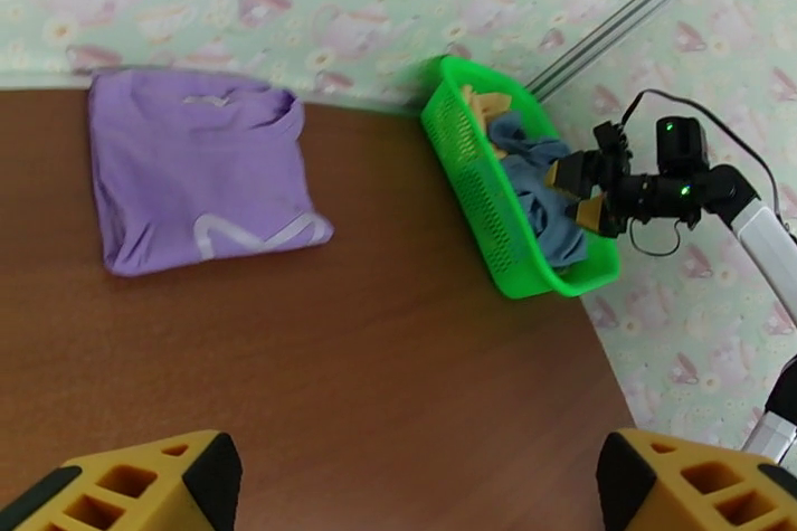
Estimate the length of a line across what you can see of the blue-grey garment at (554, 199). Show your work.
Actual span ≈ 26.0 cm
Edge pixels: (514, 111), (583, 260)
Span in pixels = √((583 - 514)² + (260 - 111)²) = 164 px
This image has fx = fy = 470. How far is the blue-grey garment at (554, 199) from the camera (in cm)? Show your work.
Distance from the camera = focal length · actual span / span in pixels = 470 · 26.0 / 164 = 74.5 cm
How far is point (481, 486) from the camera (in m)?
0.418
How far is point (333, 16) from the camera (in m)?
0.477
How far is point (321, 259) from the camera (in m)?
0.439
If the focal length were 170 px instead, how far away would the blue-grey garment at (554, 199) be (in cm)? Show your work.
Distance from the camera = focal length · actual span / span in pixels = 170 · 26.0 / 164 = 27.0 cm
